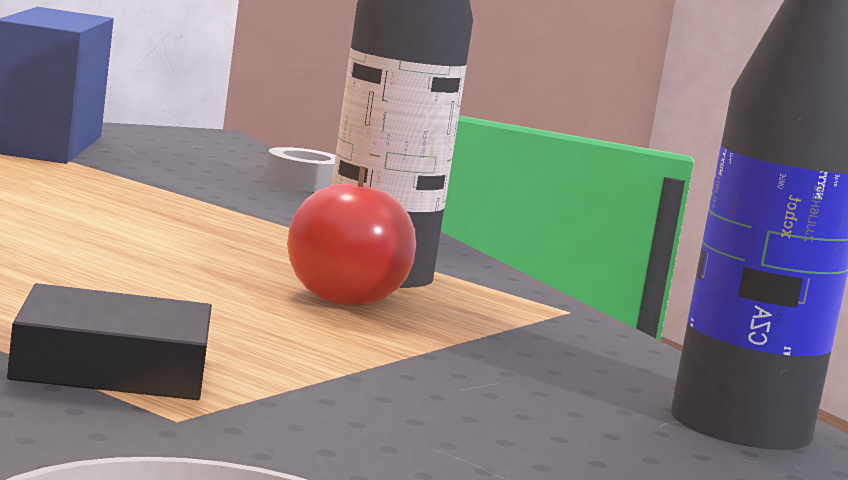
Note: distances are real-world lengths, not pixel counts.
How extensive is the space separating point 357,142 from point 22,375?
10.34 inches

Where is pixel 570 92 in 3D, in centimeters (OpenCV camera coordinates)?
(40.5, -40.8, 442.7)

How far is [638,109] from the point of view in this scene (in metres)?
4.579

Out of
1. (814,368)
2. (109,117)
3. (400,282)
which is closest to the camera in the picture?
(814,368)

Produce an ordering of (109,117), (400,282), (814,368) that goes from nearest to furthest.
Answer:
(814,368)
(400,282)
(109,117)

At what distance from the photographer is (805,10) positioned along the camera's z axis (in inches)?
24.66

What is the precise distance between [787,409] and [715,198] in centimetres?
9.0

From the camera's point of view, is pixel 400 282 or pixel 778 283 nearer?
pixel 778 283

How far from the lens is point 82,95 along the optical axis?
102.0 cm

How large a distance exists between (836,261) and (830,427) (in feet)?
0.297

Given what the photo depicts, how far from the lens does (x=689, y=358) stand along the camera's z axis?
0.661m

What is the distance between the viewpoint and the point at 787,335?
637 millimetres

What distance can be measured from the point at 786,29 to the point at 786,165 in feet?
0.177

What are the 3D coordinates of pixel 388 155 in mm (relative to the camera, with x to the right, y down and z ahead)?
(-18, -42, 801)

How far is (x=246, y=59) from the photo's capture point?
385.4 cm

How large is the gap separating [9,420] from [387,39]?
314 mm

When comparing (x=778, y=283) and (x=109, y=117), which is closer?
(x=778, y=283)

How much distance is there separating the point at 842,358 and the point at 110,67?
313.0cm

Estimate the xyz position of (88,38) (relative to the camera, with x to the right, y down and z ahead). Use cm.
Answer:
(-21.2, -12.7, 101.2)

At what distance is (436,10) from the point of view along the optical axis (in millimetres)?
789

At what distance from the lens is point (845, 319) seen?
4031 millimetres

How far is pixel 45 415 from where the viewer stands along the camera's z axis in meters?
0.563
